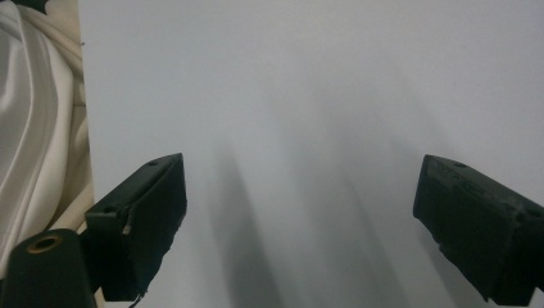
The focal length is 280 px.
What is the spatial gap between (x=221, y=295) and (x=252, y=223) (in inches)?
1.23

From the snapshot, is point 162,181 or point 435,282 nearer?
point 162,181

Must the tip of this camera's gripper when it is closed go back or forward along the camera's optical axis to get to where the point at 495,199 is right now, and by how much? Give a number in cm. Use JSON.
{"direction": "back", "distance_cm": 5.0}

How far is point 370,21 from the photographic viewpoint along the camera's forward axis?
6.55 inches

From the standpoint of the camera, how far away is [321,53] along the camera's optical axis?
159mm

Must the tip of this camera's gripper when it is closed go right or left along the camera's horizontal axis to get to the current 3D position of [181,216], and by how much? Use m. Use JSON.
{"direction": "left", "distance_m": 0.038}

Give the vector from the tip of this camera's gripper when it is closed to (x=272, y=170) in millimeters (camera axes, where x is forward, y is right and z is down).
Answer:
(21, -8, 1)

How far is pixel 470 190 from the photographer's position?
69 mm

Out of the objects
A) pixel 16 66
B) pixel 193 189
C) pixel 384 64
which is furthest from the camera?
pixel 16 66

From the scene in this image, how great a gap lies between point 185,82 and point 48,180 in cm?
11.9

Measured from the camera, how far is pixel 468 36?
15.7 centimetres

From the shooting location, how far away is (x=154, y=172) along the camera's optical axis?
0.256 feet

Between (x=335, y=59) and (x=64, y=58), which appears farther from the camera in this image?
(x=64, y=58)

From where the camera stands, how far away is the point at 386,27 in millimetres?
164

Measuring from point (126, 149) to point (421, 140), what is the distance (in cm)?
14.8

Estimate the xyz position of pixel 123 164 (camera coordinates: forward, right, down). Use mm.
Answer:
(140, -75, 6)

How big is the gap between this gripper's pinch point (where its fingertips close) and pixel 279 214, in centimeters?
2.5

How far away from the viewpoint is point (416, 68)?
0.151 meters

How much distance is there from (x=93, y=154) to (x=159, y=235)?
0.096 m

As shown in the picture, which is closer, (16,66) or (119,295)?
(119,295)

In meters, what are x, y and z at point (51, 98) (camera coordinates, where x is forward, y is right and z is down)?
(0.202, -0.161, -0.041)

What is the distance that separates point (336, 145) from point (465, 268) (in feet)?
0.249

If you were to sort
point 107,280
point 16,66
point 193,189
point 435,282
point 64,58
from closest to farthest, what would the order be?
point 107,280 < point 435,282 < point 193,189 < point 16,66 < point 64,58

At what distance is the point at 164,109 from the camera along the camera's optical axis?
15.2cm

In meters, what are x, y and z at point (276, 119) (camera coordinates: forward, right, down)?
(0.144, 0.002, -0.017)

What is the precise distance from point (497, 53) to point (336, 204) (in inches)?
4.92

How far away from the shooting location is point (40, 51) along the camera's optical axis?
0.220 meters
